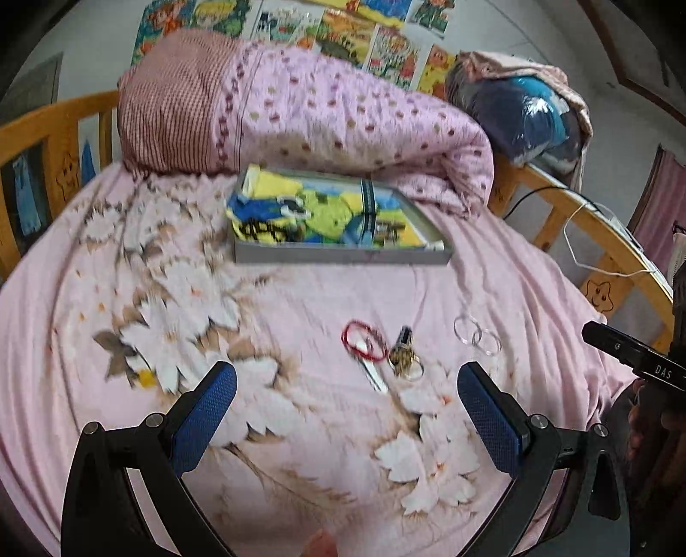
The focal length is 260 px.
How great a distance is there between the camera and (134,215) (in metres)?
0.292

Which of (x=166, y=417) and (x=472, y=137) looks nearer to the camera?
(x=166, y=417)

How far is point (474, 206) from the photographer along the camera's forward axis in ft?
1.934

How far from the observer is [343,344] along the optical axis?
0.835 ft

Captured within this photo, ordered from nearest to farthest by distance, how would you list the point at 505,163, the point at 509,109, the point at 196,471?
the point at 196,471
the point at 509,109
the point at 505,163

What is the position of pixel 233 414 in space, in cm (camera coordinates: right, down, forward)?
(-8.4, 9.5, 17.0)

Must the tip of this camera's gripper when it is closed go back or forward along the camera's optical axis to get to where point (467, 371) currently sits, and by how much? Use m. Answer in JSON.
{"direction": "back", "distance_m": 0.033}

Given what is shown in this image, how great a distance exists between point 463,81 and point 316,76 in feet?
1.758

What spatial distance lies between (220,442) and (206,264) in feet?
0.679

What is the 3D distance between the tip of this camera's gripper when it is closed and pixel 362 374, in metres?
0.114

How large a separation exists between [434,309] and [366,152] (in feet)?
1.140

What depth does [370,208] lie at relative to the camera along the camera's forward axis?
1.116 feet

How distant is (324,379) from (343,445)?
0.062 metres

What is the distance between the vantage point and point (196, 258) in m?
0.286

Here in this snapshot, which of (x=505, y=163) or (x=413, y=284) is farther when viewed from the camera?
(x=505, y=163)

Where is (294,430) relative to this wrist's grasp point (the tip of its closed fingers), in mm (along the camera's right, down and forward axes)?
(-38, 73, 46)

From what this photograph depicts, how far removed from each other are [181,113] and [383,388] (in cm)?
55.1

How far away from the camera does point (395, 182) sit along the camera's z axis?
60.6cm

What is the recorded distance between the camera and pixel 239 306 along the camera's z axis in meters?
0.253

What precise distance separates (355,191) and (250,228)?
0.293 metres

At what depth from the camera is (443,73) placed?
99.5 centimetres

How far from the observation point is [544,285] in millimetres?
428

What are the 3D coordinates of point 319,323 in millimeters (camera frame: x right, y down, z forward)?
(-26, 35, 266)

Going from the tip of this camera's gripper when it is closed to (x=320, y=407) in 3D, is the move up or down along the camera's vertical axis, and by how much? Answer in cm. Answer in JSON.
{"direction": "down", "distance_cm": 6.1}

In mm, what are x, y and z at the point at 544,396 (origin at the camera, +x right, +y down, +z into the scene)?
(257, 139, 245)

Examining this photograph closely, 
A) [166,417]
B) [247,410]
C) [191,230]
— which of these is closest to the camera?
[166,417]
